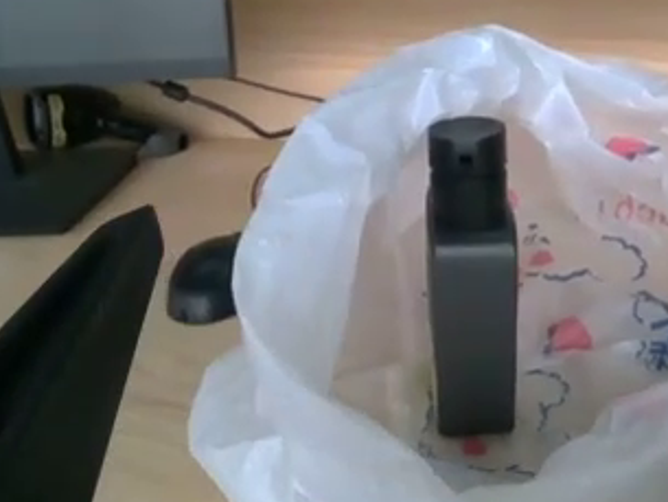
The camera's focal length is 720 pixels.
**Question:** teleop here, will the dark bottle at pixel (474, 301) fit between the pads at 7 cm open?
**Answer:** yep

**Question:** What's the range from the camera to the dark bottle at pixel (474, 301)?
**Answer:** 0.288 m

